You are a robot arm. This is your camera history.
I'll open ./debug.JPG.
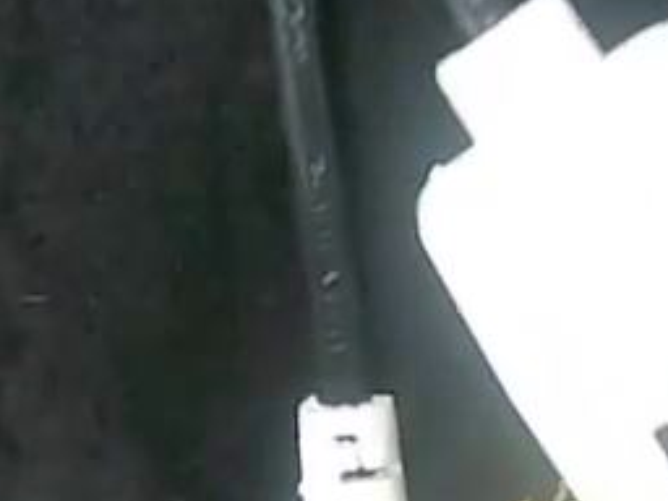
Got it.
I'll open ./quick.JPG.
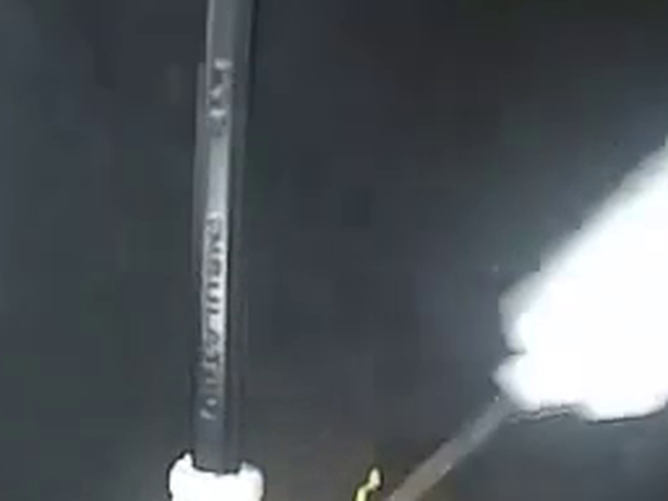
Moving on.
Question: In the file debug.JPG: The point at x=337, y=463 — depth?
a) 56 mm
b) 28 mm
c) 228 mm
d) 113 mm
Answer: d

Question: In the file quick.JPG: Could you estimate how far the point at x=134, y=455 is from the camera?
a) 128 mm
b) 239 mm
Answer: b

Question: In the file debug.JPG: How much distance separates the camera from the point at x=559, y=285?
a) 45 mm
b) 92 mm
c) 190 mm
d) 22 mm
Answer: b

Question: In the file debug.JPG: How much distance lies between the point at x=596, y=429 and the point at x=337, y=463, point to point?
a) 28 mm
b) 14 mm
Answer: a

